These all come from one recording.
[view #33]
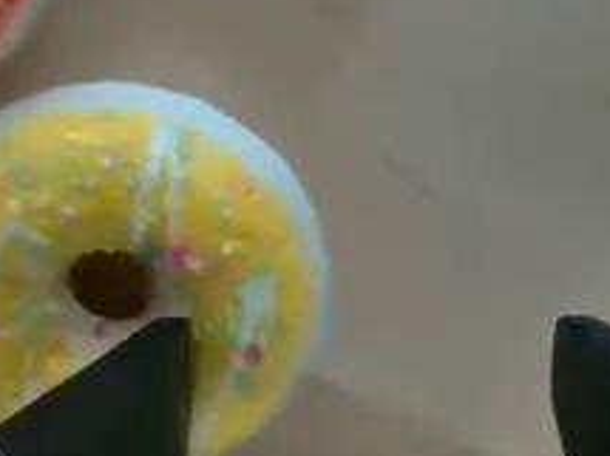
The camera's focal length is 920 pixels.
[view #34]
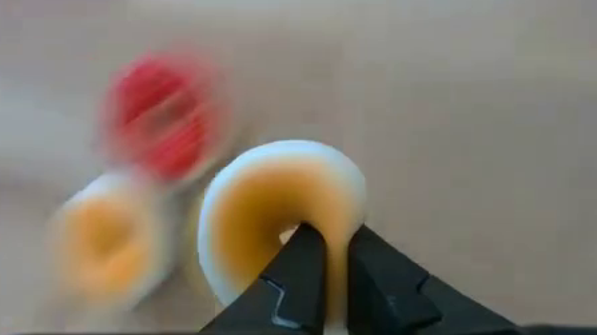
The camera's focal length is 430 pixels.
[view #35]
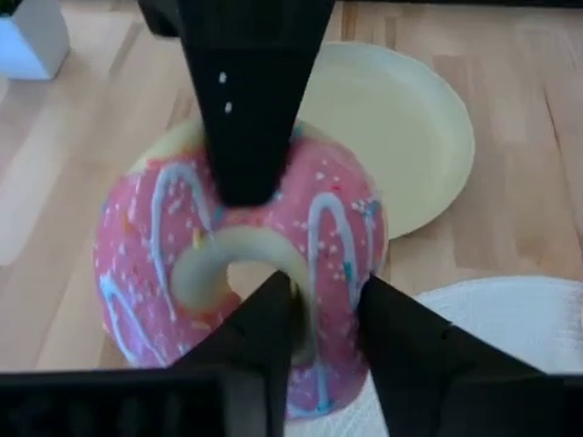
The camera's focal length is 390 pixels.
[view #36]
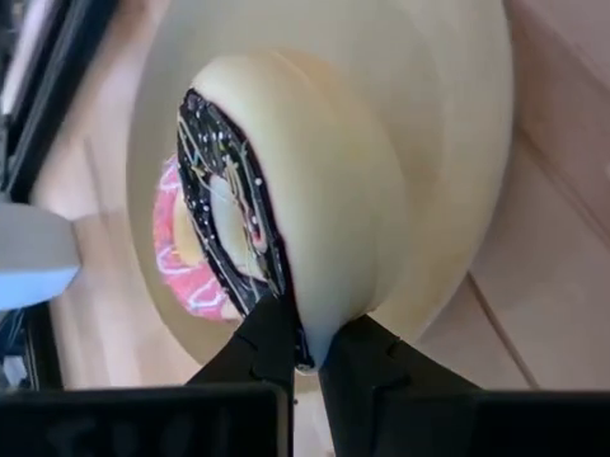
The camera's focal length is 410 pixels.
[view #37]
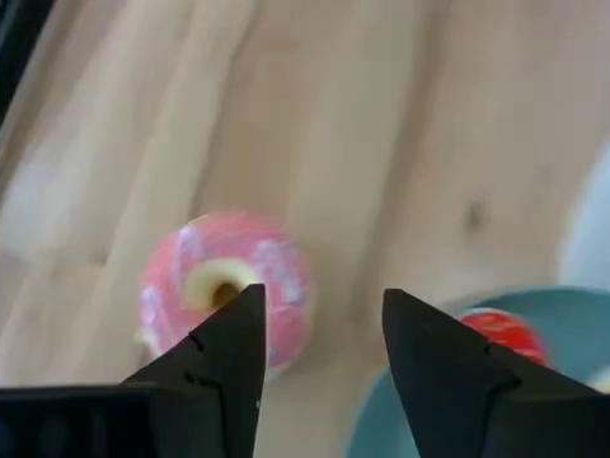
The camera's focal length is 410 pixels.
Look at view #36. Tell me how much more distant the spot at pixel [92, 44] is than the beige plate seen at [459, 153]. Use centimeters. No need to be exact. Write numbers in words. Nineteen centimetres.
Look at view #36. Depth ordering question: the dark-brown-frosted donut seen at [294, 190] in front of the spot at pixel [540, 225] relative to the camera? Yes.
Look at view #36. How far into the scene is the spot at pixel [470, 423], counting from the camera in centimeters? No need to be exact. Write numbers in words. Four centimetres.
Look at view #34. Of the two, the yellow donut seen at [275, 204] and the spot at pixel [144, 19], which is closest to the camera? The yellow donut seen at [275, 204].
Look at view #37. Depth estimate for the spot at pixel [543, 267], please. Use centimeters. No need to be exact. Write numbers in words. Twenty centimetres.
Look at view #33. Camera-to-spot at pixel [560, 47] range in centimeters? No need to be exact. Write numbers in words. Eleven centimetres.
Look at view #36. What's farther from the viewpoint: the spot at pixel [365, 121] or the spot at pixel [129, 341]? The spot at pixel [129, 341].
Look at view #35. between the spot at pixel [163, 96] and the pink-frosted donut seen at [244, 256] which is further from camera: The spot at pixel [163, 96].
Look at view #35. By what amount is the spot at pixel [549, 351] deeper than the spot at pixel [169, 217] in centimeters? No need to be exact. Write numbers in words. Fourteen centimetres.
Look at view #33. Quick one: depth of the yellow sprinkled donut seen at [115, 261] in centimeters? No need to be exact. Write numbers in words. Eleven centimetres.
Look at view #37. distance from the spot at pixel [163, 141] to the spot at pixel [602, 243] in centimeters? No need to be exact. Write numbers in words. Twenty-four centimetres.
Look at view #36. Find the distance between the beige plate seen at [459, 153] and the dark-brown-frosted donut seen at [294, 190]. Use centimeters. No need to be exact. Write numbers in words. Seven centimetres.
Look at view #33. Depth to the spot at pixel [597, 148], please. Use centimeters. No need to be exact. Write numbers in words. Twelve centimetres.
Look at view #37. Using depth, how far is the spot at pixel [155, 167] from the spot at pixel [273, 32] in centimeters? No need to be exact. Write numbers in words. Eleven centimetres.
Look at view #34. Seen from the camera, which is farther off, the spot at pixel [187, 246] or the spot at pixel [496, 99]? The spot at pixel [187, 246].
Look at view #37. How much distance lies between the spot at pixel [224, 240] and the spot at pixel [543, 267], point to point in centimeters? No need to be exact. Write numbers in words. Sixteen centimetres.
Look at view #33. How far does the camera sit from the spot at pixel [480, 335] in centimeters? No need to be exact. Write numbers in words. Thirteen centimetres.
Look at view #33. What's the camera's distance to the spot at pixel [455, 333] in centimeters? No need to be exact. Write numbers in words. Thirteen centimetres.
